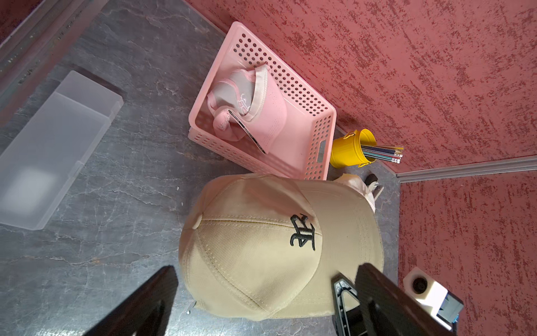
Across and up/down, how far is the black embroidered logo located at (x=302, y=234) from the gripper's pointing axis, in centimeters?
3.6cm right, 5.5cm down

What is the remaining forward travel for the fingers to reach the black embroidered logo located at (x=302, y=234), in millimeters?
79mm

